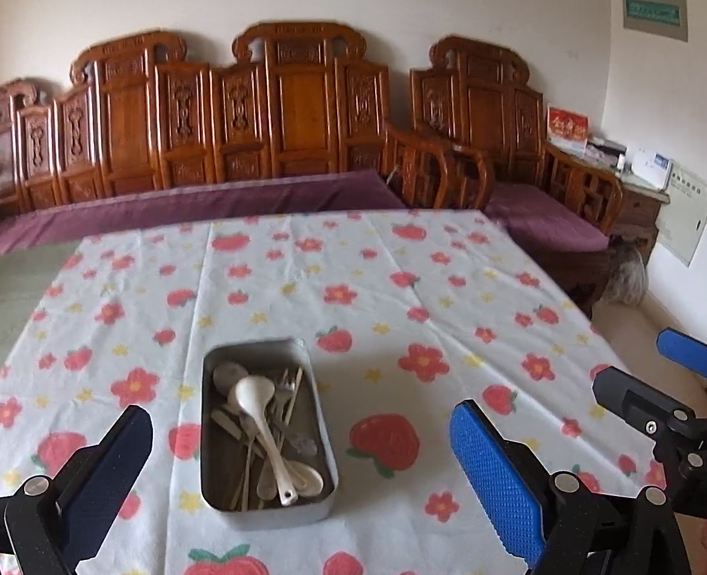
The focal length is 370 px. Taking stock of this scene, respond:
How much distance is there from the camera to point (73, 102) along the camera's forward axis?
3.496 feet

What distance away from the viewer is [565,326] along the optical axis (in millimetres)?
577

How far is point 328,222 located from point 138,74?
107.5cm

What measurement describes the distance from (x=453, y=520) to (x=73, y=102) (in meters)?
1.774

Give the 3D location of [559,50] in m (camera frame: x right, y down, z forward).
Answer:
(1.109, -1.210, 1.404)

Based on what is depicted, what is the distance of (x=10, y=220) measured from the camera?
108.9 cm

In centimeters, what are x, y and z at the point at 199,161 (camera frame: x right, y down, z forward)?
(-59.0, -50.1, 130.2)

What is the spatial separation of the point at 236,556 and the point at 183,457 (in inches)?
5.07

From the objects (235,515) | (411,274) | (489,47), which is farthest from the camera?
(489,47)

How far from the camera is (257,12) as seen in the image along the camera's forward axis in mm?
1137

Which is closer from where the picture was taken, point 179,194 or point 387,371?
point 387,371

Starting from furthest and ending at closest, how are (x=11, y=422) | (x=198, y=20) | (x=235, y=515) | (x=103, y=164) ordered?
(x=103, y=164) > (x=198, y=20) > (x=11, y=422) > (x=235, y=515)

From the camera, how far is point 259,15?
1.144m

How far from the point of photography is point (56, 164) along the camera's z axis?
113.1cm

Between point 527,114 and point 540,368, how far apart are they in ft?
4.882

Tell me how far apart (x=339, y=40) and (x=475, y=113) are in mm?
659

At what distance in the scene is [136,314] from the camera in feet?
1.714

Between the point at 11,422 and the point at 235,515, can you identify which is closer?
the point at 235,515

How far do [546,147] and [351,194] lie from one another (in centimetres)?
104.7

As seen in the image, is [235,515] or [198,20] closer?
[235,515]

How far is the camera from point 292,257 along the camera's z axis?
69.2 cm

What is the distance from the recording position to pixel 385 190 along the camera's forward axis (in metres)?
1.304

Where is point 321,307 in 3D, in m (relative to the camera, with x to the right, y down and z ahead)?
(-0.050, 0.030, 0.574)
